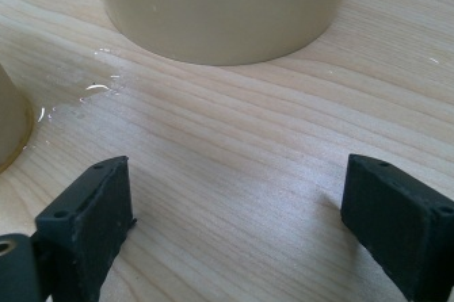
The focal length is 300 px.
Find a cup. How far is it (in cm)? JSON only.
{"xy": [209, 26], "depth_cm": 12.1}
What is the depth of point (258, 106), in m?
0.128
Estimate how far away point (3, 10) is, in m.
0.160
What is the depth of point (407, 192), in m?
0.065
